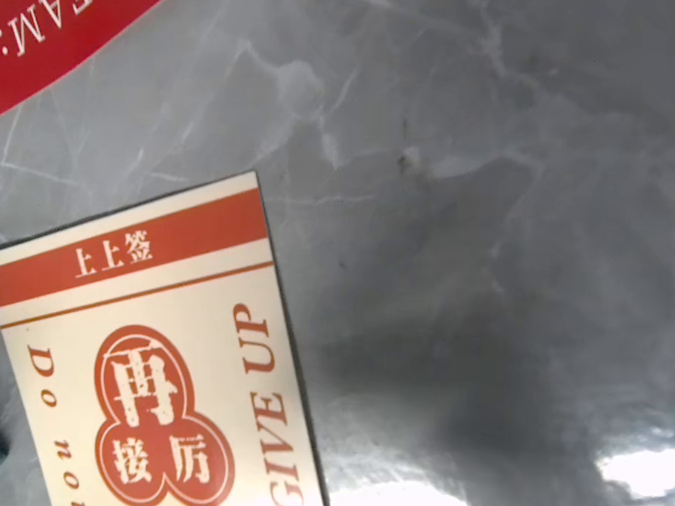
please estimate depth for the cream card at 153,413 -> Around 13.5 centimetres.
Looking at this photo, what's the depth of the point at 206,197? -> Estimated at 12.7 centimetres.
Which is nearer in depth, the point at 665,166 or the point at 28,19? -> The point at 665,166 is closer.
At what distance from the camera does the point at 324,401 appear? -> Maybe 12.3 centimetres.
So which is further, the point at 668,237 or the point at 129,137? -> The point at 129,137, it's more distant.
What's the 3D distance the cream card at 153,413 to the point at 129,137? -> They're about 7.5 centimetres apart.
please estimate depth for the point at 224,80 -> Its depth is about 12.4 centimetres.
